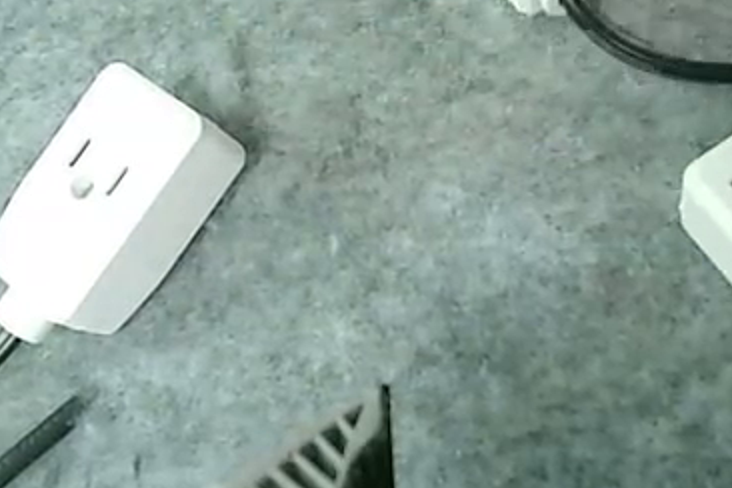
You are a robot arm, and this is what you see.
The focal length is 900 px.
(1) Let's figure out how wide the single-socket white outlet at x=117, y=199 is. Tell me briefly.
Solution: About 3.0 centimetres.
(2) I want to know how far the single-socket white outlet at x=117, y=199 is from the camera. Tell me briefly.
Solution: It's roughly 16.0 centimetres from the lens.
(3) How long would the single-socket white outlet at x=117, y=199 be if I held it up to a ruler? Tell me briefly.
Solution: I'd put the single-socket white outlet at x=117, y=199 at 5.1 centimetres.
